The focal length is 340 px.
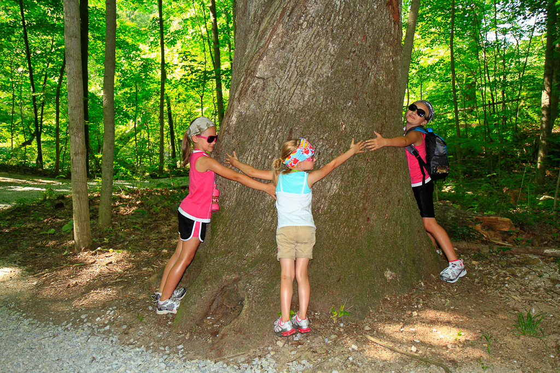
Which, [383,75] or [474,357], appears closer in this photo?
[474,357]

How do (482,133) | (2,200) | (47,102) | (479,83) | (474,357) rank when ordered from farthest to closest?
1. (47,102)
2. (479,83)
3. (482,133)
4. (2,200)
5. (474,357)

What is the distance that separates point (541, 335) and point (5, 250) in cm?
705

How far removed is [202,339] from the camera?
299 cm

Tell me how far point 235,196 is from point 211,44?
1528 cm

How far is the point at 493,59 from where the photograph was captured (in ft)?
42.0

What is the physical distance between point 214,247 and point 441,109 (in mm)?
13186

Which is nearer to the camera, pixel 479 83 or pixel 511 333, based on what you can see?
pixel 511 333

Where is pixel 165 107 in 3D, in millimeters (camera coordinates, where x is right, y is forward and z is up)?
(-7278, 21547, 5003)

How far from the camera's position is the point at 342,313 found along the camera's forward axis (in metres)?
3.09

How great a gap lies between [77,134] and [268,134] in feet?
10.3

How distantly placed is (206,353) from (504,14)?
12.7 m

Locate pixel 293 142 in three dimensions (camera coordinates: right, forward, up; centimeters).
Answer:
(12, 289, 37)

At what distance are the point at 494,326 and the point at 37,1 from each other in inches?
625

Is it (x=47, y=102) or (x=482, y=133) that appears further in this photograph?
(x=47, y=102)

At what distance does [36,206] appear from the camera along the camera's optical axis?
25.5 ft

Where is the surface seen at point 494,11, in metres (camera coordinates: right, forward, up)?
(6.80, 10.75, 5.56)

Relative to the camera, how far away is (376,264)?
10.9ft

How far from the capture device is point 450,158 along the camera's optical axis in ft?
46.1

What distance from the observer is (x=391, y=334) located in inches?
113

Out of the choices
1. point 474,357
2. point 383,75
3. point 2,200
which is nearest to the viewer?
point 474,357

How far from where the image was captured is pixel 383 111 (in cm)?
333

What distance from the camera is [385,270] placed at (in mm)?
3361
